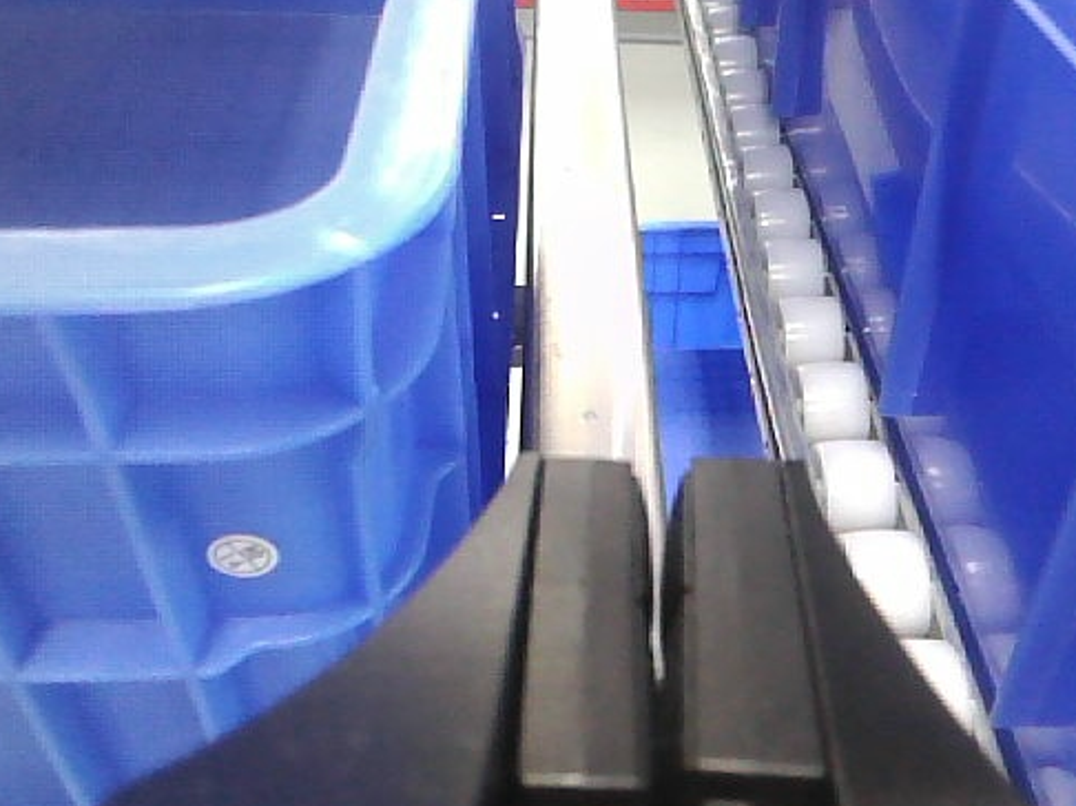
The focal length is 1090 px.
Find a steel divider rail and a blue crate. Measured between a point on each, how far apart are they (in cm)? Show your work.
Steel divider rail: at (587, 235), depth ≈ 37.2 cm
Blue crate: at (209, 255), depth ≈ 13.0 cm
Offset across the image ≈ 4.0 cm
Depth offset = 37.2 − 13.0 = 24.2 cm
Distance = √(offset across the image² + depth offset²) = √(4.0² + 24.2²) = 24.5 cm
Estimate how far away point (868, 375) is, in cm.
36.9
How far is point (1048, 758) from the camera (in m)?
0.244
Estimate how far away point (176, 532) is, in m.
0.161
